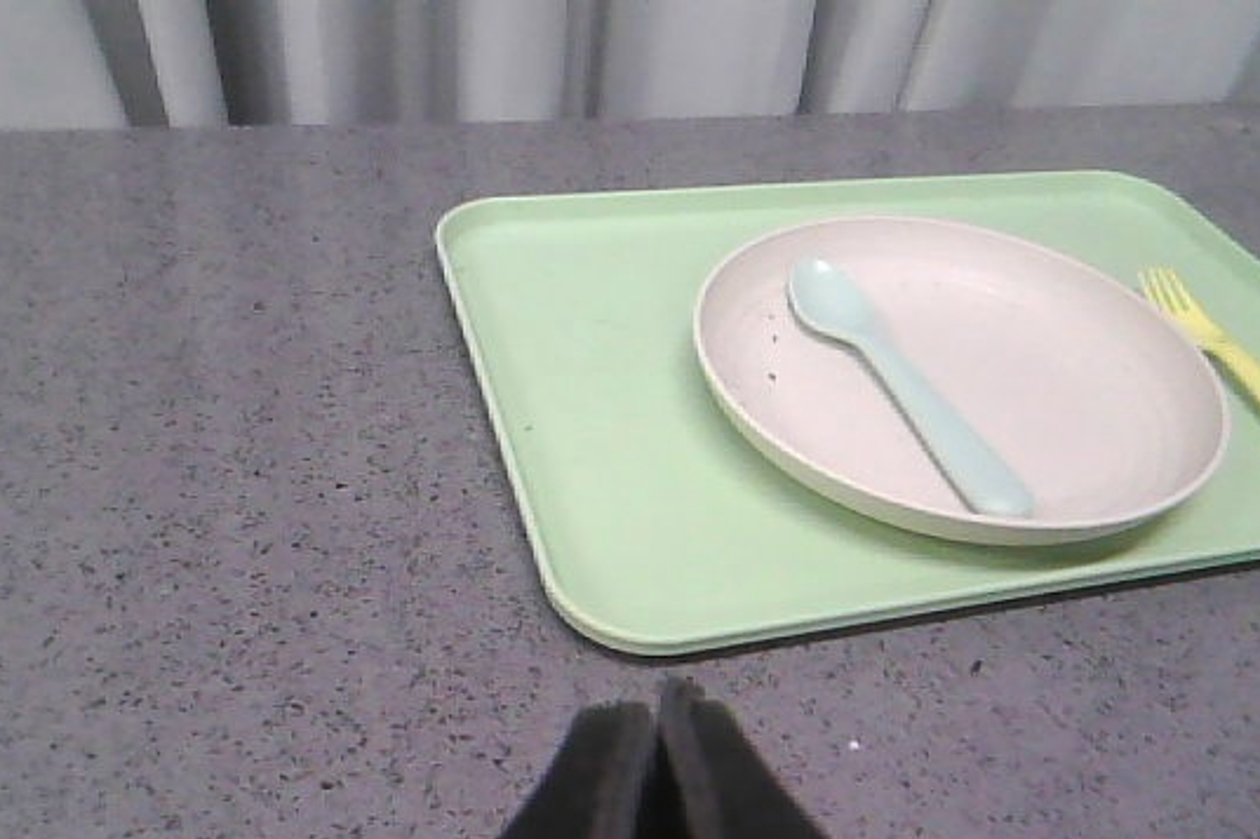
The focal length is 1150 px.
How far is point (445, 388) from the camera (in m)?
0.432
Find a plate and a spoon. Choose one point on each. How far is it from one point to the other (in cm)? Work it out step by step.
Plate: at (1106, 410), depth ≈ 45.0 cm
Spoon: at (828, 304), depth ≈ 47.7 cm
Offset across the image ≈ 11.3 cm
Depth offset = 47.7 - 45.0 = 2.7 cm
Distance = sqrt(offset across the image^2 + depth offset^2) = sqrt(11.3^2 + 2.7^2) = 11.6 cm
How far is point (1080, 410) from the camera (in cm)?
45.0
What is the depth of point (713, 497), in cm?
39.9
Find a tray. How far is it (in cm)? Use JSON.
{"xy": [678, 546], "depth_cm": 37.9}
